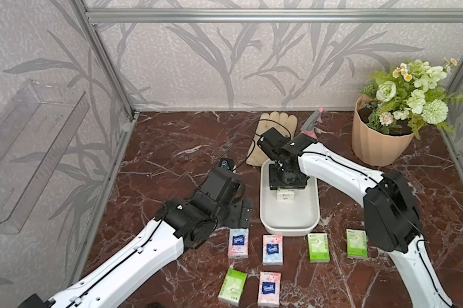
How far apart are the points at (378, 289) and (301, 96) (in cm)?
69.0
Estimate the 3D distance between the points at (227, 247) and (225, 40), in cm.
63.2
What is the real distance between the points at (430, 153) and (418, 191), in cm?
16.9
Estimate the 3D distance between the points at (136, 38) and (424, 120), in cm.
88.9
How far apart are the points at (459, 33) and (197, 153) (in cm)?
93.2
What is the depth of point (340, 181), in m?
0.629
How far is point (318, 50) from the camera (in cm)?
108.0
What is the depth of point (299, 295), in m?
0.818
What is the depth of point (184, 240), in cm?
52.8
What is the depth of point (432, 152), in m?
1.111
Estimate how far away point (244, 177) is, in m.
1.053
